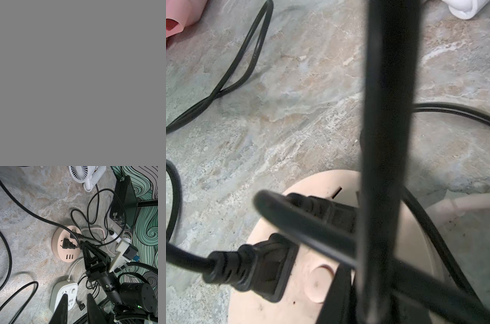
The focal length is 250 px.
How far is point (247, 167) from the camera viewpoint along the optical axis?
22.6 centimetres

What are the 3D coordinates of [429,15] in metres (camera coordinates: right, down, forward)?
(0.084, -0.113, 0.190)

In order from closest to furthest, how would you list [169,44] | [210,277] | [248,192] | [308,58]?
1. [210,277]
2. [248,192]
3. [308,58]
4. [169,44]

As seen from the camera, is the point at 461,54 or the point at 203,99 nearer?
the point at 461,54

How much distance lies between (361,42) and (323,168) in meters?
0.11

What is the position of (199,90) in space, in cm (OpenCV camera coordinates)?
(-14.1, -7.7, 30.9)

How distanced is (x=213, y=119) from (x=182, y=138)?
3.8cm

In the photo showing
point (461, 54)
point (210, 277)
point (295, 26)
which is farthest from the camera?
point (295, 26)

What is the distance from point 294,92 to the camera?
0.767ft

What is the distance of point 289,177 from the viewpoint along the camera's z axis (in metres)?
0.20

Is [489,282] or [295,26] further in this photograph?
[295,26]

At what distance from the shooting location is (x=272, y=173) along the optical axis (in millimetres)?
210

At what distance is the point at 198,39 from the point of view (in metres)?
0.36

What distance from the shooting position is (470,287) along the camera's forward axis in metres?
0.12

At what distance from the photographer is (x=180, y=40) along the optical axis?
390 mm

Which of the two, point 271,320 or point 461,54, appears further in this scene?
point 461,54

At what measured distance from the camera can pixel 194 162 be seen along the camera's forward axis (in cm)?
26.1

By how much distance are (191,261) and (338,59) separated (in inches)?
6.93

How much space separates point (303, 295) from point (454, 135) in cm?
11.7

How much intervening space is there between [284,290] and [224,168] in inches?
5.24

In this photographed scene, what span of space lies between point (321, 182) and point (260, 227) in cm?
4.4

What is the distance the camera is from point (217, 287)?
197 millimetres

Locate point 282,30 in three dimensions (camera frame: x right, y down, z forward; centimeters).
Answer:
(-4.7, -13.6, 28.0)
